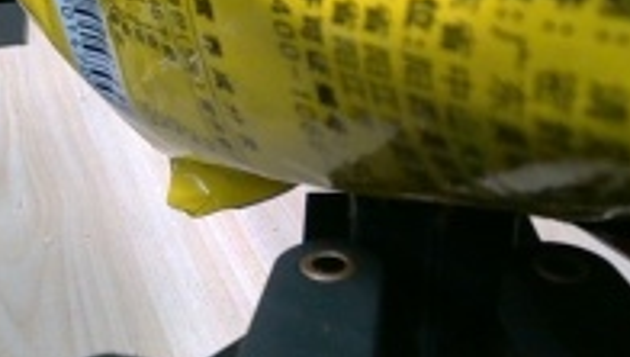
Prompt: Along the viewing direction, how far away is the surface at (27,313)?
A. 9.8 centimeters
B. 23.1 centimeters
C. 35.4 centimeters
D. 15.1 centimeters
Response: B. 23.1 centimeters

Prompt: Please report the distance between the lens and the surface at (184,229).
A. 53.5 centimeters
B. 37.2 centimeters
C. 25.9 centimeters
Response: C. 25.9 centimeters

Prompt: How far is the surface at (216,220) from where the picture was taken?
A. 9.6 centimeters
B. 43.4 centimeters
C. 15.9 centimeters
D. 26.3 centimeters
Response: D. 26.3 centimeters

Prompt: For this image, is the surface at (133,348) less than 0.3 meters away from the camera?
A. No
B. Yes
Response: B. Yes

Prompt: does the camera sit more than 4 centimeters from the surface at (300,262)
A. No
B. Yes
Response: B. Yes

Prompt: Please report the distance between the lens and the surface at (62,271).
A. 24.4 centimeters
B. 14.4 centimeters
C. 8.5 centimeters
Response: A. 24.4 centimeters

